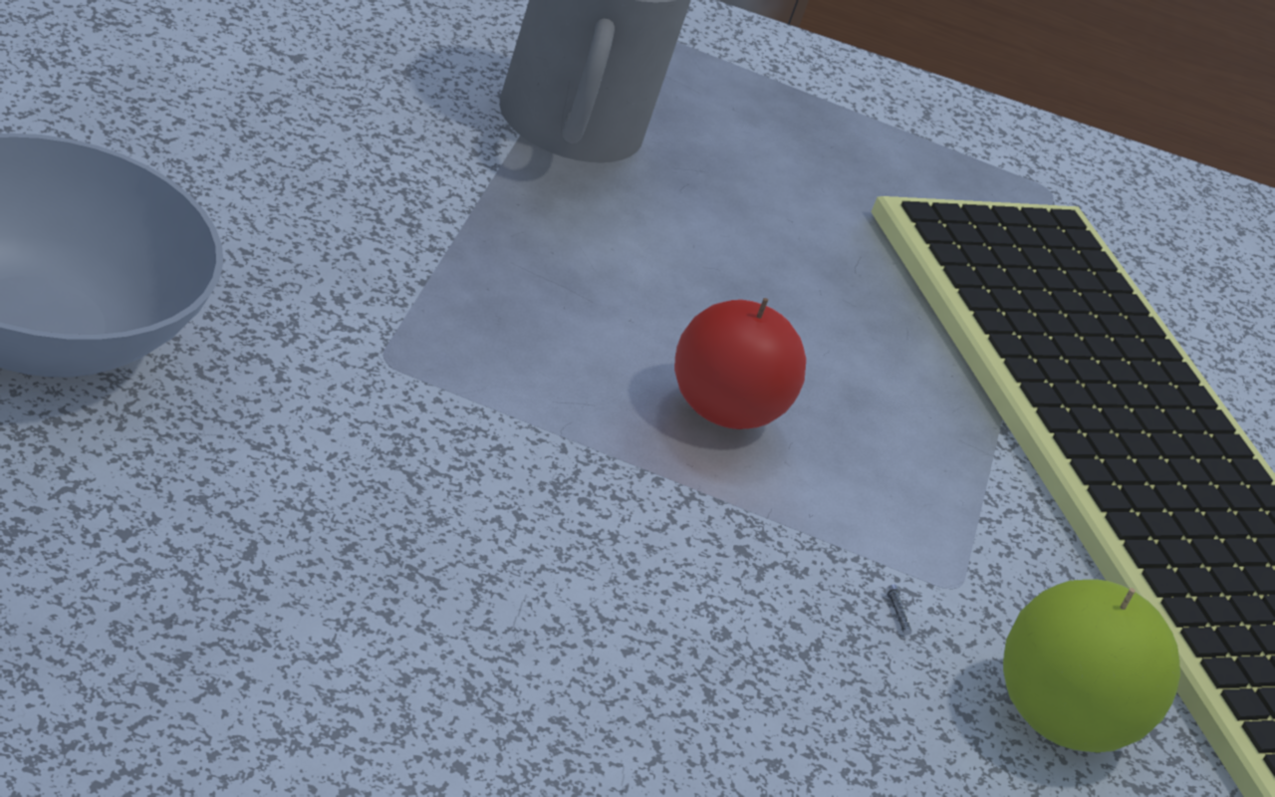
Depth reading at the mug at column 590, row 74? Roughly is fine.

Approximately 1.2m

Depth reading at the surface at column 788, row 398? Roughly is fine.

Approximately 1.1m

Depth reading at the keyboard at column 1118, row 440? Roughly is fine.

Approximately 1.2m

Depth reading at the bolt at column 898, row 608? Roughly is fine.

Approximately 1.1m

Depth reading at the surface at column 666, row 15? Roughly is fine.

Approximately 1.3m

